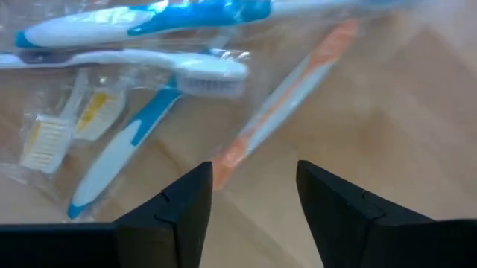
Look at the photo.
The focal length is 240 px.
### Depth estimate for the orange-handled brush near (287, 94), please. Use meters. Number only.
0.118

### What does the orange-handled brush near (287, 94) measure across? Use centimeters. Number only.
1.4

